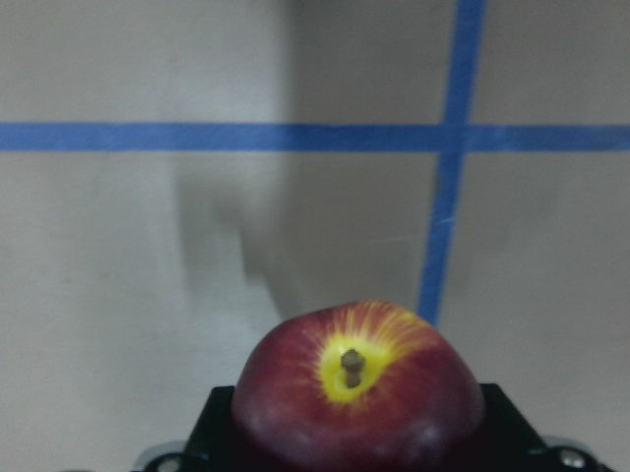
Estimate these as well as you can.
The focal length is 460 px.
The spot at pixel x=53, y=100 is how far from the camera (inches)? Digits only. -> 6.2
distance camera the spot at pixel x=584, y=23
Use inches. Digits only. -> 6.3
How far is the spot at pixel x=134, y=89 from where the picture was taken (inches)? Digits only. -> 6.2
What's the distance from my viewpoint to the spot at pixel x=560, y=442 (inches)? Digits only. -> 9.1
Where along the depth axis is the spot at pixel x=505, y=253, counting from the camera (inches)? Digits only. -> 7.5
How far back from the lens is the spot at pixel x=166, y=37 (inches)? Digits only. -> 6.0
